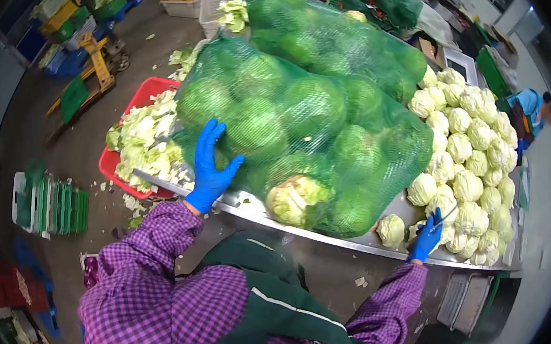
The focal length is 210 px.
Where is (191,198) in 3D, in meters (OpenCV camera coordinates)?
(-0.167, 0.052, 0.382)

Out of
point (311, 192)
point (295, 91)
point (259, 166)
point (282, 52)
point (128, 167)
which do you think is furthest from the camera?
point (128, 167)

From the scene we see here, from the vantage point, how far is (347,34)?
553 mm

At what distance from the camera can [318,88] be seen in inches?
15.47

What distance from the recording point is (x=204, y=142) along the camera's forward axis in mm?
378

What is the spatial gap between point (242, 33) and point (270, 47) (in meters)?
0.279

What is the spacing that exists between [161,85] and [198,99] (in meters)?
0.800

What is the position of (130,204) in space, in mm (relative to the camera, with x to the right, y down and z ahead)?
(-1103, 251, 1269)

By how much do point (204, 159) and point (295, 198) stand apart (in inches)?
7.37

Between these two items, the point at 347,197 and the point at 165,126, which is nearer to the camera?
the point at 347,197

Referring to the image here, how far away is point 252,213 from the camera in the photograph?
596mm

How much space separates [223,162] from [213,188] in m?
0.120

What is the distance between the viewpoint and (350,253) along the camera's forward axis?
4.457 ft

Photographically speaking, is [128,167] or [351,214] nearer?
[351,214]

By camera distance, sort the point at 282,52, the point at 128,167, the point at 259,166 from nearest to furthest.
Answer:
the point at 259,166
the point at 282,52
the point at 128,167

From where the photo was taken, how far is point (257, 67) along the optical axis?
1.291ft

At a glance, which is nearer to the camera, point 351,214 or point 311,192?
point 311,192

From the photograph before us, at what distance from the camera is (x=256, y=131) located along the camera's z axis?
0.391m

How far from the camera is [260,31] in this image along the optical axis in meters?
0.615

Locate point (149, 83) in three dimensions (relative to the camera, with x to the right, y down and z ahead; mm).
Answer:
(-672, -481, 879)

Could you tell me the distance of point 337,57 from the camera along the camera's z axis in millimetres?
583

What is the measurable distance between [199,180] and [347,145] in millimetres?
313

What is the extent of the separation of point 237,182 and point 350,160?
1.016 ft
